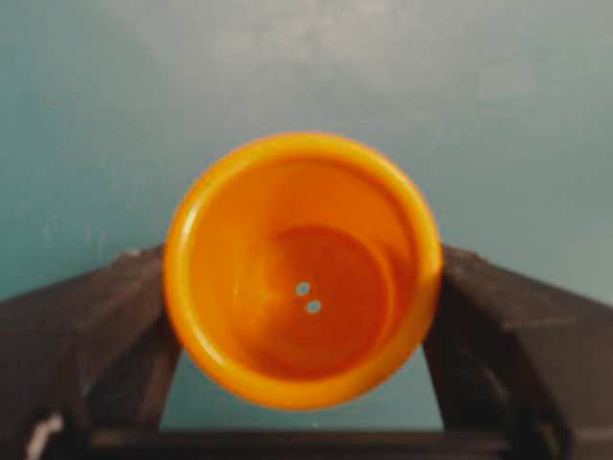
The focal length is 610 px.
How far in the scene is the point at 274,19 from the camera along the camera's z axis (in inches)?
11.11

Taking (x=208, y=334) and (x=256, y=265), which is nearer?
(x=208, y=334)

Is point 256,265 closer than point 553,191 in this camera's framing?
Yes

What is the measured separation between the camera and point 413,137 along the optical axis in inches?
9.93

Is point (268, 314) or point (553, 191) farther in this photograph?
point (553, 191)

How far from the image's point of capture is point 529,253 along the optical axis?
0.229m

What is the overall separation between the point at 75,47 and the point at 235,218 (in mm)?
191

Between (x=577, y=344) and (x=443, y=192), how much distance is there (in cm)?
16.5

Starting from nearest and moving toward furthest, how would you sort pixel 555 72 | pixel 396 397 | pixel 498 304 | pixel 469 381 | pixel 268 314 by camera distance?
pixel 498 304
pixel 469 381
pixel 268 314
pixel 396 397
pixel 555 72

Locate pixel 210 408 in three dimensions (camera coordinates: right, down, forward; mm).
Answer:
(-31, 66, 218)

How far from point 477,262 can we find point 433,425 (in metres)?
0.114

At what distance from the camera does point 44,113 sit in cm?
27.2

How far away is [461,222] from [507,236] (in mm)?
18

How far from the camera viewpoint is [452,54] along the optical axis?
266mm

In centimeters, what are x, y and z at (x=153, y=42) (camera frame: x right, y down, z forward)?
(-6.6, -8.5, 28.3)

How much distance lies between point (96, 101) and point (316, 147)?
0.179 m

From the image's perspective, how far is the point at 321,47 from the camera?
0.274 meters

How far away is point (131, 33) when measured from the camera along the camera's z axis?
286 millimetres

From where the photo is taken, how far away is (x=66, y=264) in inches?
9.58

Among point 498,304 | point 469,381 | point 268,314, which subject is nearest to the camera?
point 498,304

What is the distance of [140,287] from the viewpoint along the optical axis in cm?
10.6

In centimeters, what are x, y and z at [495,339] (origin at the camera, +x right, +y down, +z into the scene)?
(2.9, 1.7, 8.9)
